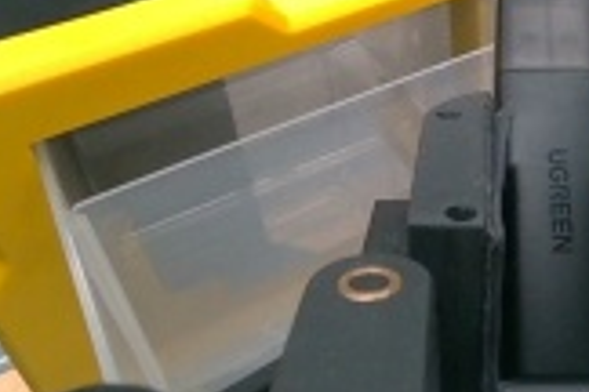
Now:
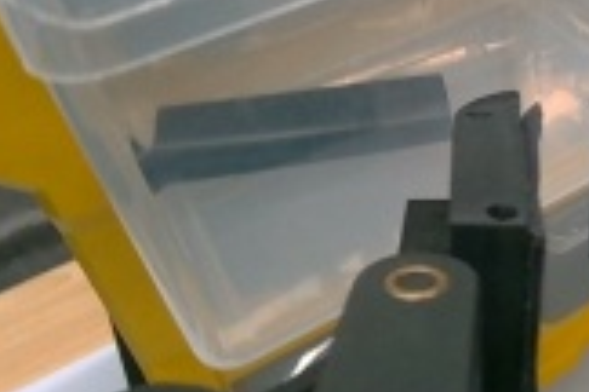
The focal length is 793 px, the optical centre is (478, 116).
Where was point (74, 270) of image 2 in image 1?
hidden
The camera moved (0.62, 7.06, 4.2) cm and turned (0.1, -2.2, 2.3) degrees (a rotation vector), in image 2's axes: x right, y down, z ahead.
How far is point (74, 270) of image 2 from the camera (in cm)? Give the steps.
Same point in image 1: hidden, so can't triangulate
Depth by eye ~ 46.3 cm
